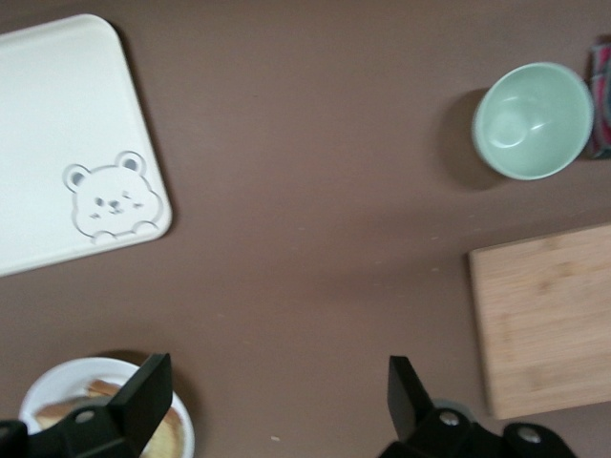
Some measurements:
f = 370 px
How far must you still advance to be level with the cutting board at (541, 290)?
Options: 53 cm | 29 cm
29 cm
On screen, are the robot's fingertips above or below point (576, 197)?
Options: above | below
below
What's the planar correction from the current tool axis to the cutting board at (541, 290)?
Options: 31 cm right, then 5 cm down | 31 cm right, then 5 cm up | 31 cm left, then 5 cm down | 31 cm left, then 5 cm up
31 cm right, then 5 cm down
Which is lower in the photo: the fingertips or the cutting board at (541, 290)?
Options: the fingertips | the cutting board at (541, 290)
the fingertips
